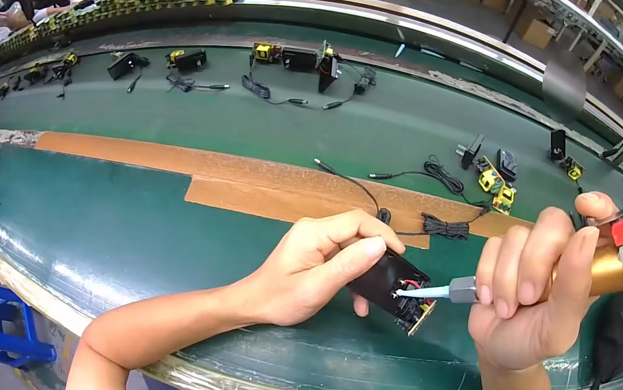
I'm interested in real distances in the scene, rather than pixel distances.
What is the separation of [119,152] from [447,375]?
623 mm

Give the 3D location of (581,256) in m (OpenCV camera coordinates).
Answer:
(0.113, 0.023, 0.081)

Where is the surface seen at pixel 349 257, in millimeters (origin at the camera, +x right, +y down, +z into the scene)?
(26, 42, 195)

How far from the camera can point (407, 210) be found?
40.2cm

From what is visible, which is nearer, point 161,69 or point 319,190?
point 319,190

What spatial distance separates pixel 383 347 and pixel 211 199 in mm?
305

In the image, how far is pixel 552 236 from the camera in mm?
108

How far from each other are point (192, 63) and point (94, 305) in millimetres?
499

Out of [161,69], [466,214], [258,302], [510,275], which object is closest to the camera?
[510,275]

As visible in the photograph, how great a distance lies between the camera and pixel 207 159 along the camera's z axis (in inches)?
17.19

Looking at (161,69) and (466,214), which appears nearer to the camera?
(466,214)

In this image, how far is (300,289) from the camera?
0.20 meters

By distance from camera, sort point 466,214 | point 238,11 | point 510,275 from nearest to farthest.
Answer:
1. point 510,275
2. point 466,214
3. point 238,11

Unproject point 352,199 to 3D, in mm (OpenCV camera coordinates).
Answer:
(57, 6, 407)

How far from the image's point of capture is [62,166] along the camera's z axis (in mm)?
428

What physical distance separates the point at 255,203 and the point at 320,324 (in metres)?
0.18

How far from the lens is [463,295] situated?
0.553 feet

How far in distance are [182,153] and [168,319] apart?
294 millimetres

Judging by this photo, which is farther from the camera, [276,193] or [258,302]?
[276,193]

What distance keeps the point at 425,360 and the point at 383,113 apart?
15.95 inches

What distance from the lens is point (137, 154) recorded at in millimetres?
441

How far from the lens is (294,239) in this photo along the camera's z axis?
20.6 centimetres

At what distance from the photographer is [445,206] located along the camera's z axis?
0.41m
